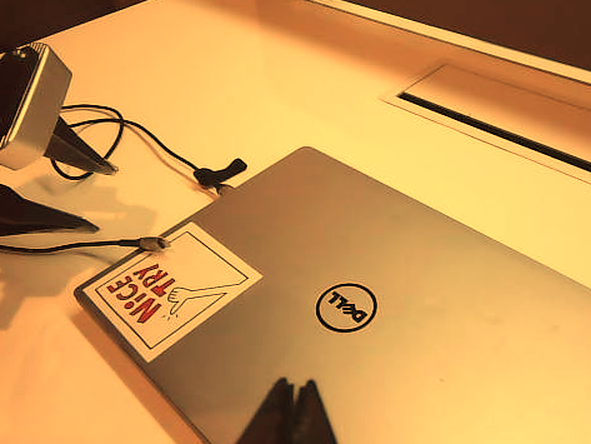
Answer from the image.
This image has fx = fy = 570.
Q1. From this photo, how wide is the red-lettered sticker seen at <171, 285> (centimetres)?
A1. 9.0 cm

